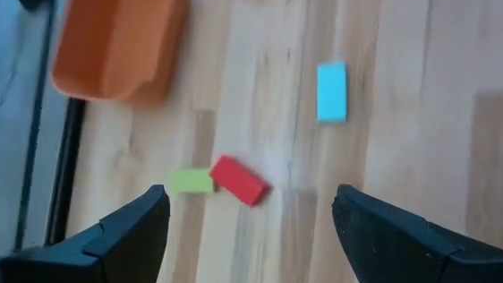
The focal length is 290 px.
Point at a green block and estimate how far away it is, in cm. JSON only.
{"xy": [191, 181], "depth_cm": 35.6}
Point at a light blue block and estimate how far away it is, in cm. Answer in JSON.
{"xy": [331, 72], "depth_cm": 31.1}
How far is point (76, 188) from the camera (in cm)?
44.5
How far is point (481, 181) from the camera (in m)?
0.264
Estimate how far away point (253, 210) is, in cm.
33.9
